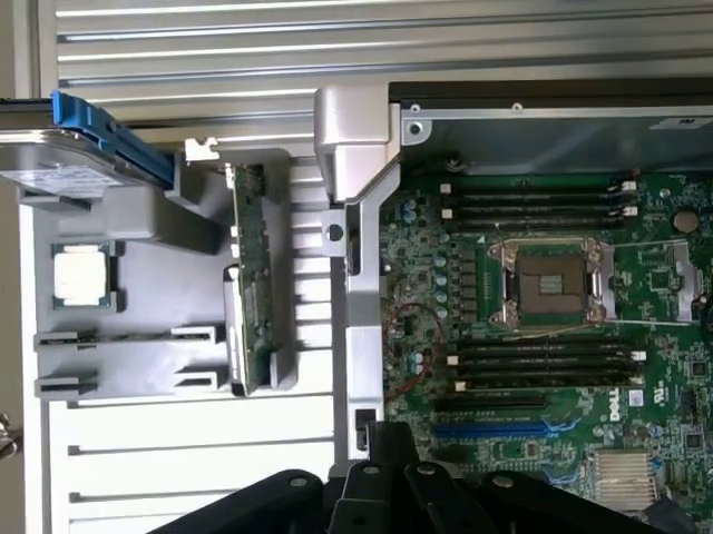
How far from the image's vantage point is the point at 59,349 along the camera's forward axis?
1.159ft

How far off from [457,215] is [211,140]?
0.200 meters

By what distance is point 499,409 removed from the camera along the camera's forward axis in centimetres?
34.9

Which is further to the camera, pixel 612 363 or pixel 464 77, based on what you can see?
pixel 464 77

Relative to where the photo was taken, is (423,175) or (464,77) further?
(464,77)

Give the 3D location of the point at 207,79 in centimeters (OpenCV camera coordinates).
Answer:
(-13.0, -16.9, 38.2)

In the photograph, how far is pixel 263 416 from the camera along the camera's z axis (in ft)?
1.219

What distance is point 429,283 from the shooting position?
358mm

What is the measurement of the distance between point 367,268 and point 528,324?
0.194 m

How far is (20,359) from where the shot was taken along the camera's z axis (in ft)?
1.230

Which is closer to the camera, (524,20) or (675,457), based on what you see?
(675,457)

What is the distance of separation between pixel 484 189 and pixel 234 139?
0.714 feet

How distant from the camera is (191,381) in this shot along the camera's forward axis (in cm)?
35.6

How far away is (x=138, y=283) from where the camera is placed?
14.58 inches

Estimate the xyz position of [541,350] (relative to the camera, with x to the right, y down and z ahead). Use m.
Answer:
(0.151, 0.064, 0.355)

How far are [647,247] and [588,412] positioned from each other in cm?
14.5

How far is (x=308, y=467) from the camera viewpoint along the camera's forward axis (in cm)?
36.9
